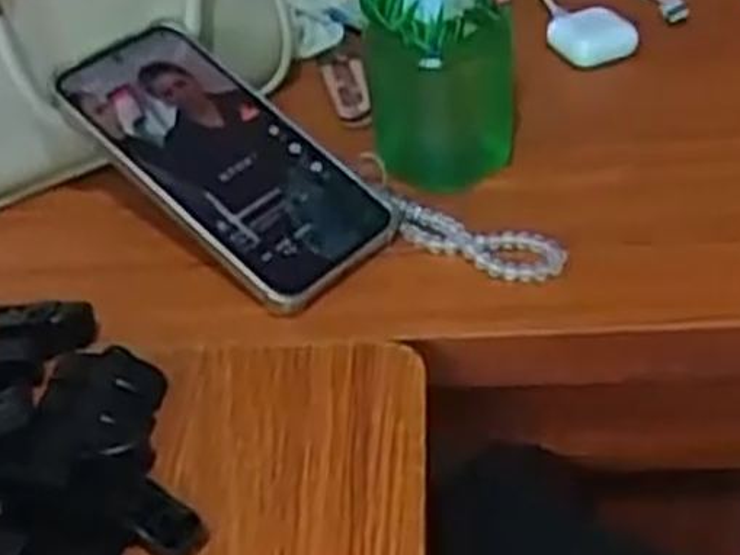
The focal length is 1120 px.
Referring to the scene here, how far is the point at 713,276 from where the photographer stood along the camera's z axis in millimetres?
488

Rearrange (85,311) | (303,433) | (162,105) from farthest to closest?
(162,105), (85,311), (303,433)

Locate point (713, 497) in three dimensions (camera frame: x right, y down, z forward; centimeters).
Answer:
(17.5, 11.2, 57.6)

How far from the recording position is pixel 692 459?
548 millimetres

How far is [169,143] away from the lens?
1.711 ft

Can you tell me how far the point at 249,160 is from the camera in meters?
0.53

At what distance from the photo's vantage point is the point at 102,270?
52.6 cm

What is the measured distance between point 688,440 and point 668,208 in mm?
112

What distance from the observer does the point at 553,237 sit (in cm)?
50.5

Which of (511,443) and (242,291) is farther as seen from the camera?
(511,443)

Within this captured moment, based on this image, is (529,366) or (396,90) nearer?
(529,366)

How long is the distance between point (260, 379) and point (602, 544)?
0.18 metres

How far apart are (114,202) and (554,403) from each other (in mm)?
243

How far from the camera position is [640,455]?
54.8 centimetres

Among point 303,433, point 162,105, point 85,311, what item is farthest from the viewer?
point 162,105

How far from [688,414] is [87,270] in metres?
0.29

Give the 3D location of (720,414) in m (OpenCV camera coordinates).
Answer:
(0.161, 0.063, 0.516)

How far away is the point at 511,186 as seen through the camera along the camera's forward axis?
1.837 ft

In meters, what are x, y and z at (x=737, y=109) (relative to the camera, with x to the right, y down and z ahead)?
(0.190, -0.087, 0.573)

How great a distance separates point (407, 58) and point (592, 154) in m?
0.11

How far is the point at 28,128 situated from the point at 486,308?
237mm

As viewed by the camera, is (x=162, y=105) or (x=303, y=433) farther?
(x=162, y=105)

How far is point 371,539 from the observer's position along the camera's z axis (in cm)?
39.8
